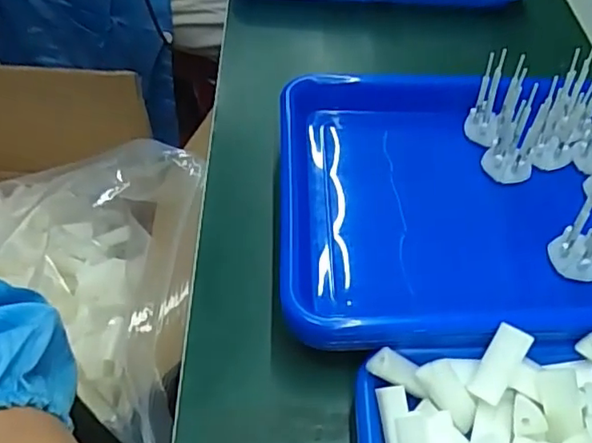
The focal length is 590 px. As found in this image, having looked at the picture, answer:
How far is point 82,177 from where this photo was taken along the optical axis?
69.9cm

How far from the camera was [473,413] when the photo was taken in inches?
13.32

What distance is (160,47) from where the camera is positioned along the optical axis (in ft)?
3.68

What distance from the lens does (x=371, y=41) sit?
0.65 meters

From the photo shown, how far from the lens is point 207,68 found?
3.850 ft

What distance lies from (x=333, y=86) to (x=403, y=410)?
286mm

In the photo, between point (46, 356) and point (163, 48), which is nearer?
point (46, 356)

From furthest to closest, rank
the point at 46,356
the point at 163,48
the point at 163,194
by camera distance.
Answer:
the point at 163,48 → the point at 163,194 → the point at 46,356

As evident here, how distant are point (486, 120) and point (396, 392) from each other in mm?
258

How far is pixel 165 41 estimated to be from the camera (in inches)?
43.63

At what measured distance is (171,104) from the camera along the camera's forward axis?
1250 millimetres

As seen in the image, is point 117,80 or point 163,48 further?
point 163,48

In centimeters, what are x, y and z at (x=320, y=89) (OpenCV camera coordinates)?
(2.4, -11.2, 50.2)

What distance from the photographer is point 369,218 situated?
0.43m

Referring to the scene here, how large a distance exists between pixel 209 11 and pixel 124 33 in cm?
16.7

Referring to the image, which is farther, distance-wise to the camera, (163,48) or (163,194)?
(163,48)

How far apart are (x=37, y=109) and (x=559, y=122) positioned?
0.58m

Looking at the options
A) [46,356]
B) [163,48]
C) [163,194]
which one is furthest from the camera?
[163,48]

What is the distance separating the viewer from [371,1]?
2.171 feet

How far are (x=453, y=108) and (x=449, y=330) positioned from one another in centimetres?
22.4

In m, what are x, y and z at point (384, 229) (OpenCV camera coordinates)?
(0.066, 0.006, 0.426)

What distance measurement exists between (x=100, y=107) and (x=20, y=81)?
8.5cm

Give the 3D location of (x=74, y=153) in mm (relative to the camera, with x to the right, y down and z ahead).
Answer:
(-277, -87, 780)
